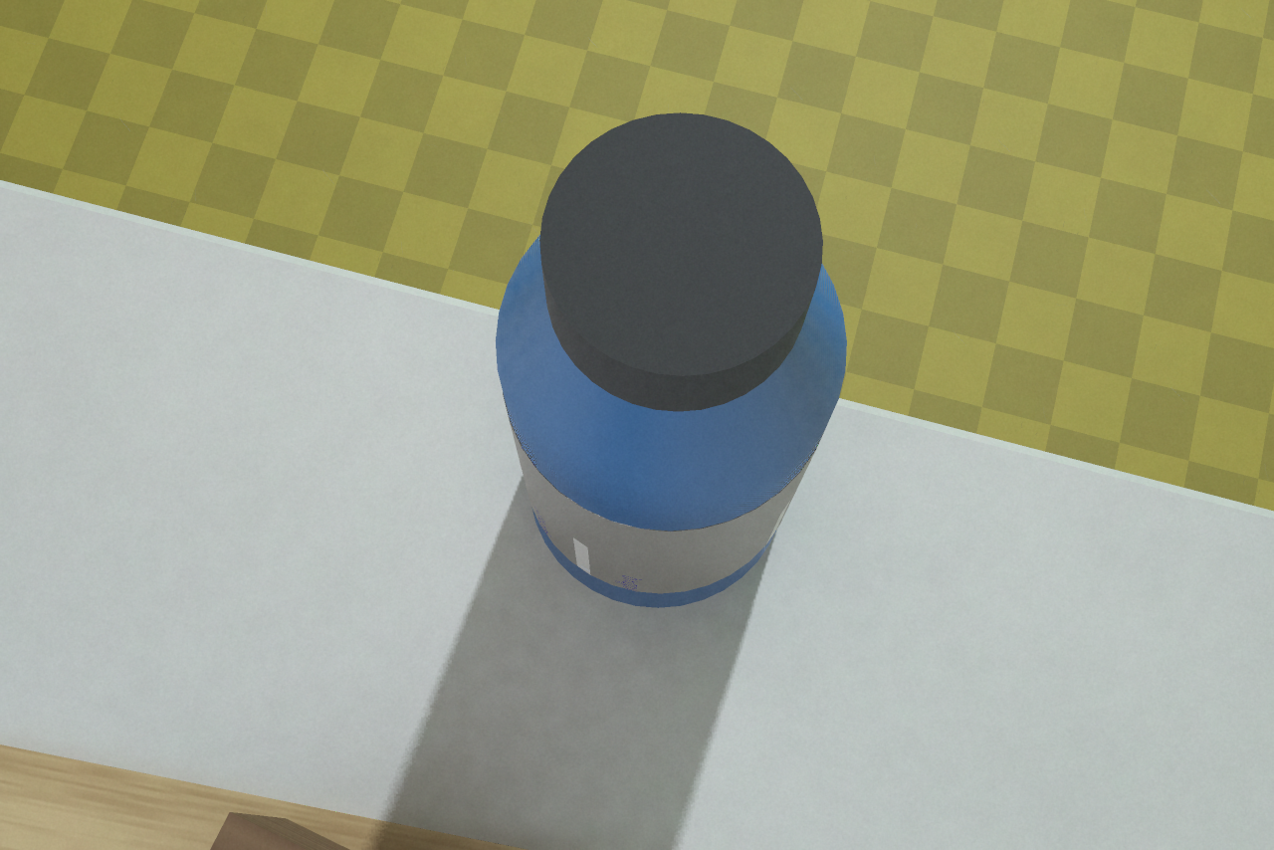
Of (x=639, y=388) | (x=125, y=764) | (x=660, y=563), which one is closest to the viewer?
(x=639, y=388)

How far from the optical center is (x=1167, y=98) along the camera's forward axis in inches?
42.66

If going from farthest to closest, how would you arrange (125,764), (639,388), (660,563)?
(125,764), (660,563), (639,388)

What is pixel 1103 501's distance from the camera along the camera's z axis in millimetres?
262

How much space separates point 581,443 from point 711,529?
26 mm

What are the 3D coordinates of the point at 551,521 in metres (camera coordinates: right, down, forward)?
(-0.013, 0.014, 0.223)

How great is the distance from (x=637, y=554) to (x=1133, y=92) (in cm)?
97.7

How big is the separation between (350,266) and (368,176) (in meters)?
0.068

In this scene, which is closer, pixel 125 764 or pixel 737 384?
pixel 737 384

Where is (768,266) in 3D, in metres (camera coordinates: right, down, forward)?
(0.014, -0.017, 0.159)

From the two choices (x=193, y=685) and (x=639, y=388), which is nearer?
(x=639, y=388)

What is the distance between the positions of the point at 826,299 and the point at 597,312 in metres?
0.039

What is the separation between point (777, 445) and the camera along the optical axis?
0.596 feet

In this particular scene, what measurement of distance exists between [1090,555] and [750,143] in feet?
0.418

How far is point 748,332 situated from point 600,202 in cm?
2.1

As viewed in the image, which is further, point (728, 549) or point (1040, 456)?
point (1040, 456)

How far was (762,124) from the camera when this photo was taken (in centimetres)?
107.4

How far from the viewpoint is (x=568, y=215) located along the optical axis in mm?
161

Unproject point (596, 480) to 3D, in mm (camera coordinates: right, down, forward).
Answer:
(-5, 7, 183)

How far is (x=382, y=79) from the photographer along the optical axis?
1081 millimetres

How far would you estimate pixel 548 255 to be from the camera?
0.523 ft

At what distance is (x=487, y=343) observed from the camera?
268 millimetres

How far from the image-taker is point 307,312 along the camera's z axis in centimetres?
26.9
